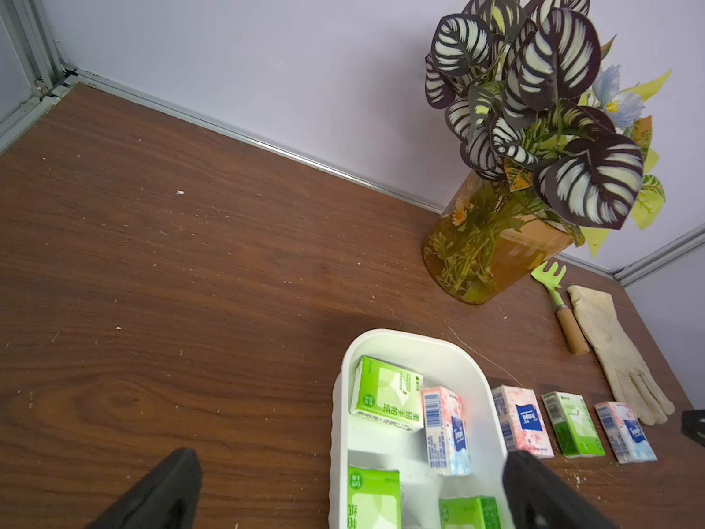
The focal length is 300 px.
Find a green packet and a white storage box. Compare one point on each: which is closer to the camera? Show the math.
Green packet: at (482, 505), depth ~ 25.7 cm
White storage box: at (368, 445), depth ~ 29.9 cm
Comparison: 25.7 < 29.9
Closer to the camera: green packet
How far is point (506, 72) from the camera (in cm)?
27.4
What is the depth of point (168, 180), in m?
0.378
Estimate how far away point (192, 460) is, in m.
0.088
